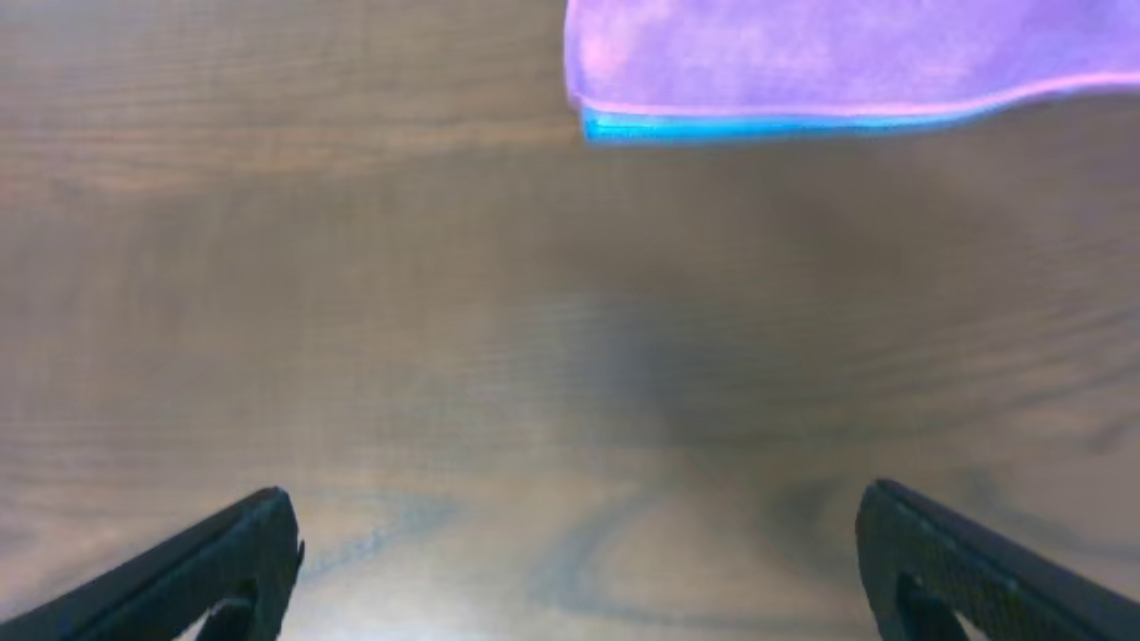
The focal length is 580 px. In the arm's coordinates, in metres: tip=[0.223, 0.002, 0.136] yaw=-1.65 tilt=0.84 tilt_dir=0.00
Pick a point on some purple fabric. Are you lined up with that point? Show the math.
Purple fabric: pixel (667, 56)
Going straight down, the gripper lands at: (596, 552)
Gap right in the image ≈ 0.043 m
Gap up in the image ≈ 0.245 m
Image right, in the arm's axes = (cos(yaw), sin(yaw)) = (cos(-1.65), sin(-1.65)) = (-0.079, -0.997)
Image up, in the arm's axes = (-sin(yaw), cos(yaw)) = (0.997, -0.079)
Move = gap right × image right + gap up × image up = 0.043 × (-0.079, -0.997) + 0.245 × (0.997, -0.079) = (0.241, -0.062) m
New position = tip + move = (0.223, 0.002) + (0.241, -0.062) = (0.464, -0.060) m
Distance to move = √(0.241² + (-0.062)²) = 0.249 m
Lined up (within 0.02 m)? 0.249 ≥ 0.02, so no
